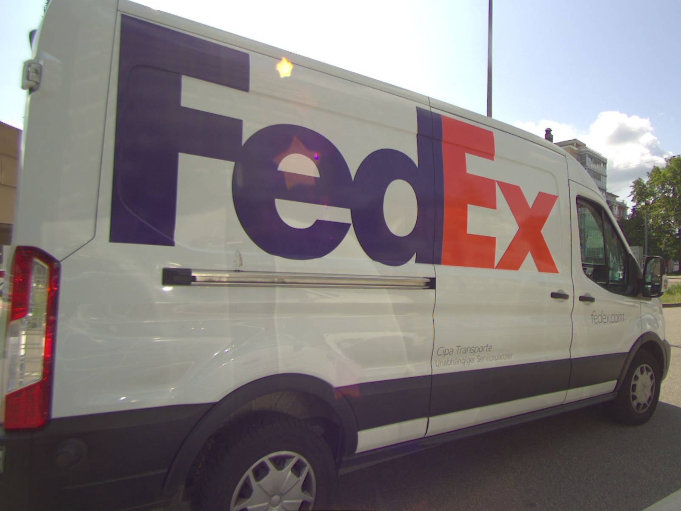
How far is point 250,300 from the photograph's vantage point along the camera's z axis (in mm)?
1872

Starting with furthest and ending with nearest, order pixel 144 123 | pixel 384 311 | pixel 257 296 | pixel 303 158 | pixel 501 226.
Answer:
pixel 501 226 > pixel 384 311 > pixel 303 158 > pixel 257 296 > pixel 144 123

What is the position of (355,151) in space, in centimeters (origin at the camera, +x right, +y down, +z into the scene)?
(8, -53, 222)

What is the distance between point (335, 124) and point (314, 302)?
34.6 inches

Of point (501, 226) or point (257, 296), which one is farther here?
point (501, 226)

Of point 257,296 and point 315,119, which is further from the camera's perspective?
point 315,119

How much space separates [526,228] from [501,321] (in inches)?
27.8

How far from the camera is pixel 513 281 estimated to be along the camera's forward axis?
291cm

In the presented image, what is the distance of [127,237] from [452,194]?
1830 millimetres

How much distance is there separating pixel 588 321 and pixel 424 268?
1.91 m

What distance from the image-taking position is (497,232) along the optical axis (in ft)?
9.30

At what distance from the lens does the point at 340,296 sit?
212 cm

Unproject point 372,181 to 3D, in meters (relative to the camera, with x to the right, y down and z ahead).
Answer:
(0.17, -0.38, 2.27)

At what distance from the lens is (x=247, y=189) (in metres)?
1.88

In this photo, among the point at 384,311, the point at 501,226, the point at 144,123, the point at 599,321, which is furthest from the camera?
the point at 599,321

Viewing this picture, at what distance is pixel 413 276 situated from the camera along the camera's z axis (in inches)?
94.0

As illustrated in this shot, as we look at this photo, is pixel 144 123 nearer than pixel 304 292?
Yes

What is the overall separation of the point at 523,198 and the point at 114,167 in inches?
103

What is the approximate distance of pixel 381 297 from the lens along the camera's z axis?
226cm

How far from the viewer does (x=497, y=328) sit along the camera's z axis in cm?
278

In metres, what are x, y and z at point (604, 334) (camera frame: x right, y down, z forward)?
(2.28, 0.65, 3.63)

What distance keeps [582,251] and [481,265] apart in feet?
4.33

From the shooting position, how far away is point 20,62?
4.68 feet
